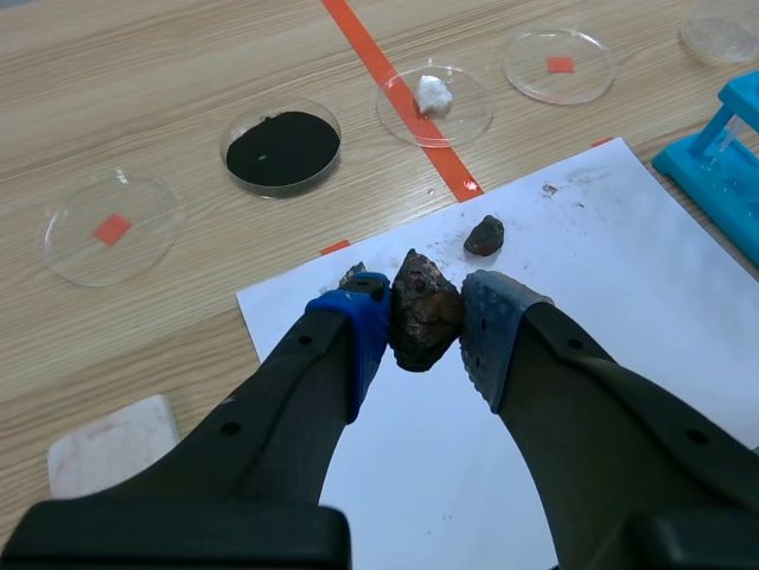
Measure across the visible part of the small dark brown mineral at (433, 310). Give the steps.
True size ≈ 2.0 cm
Opposite edges: (391, 309), (462, 312)
Size in pixels = √((462 − 391)² + (312 − 309)²) = 71 px
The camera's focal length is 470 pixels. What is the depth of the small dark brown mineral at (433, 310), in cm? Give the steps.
Distance from the camera = focal length × true size / size in pixels = 470 × 2.0 / 71 = 13.2 cm
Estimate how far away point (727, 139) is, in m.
0.310
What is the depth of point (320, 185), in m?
0.332
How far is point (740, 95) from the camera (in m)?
0.267
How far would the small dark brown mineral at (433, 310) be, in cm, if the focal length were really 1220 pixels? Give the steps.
Distance from the camera = focal length × true size / size in pixels = 1220 × 2.0 / 71 = 34.4 cm
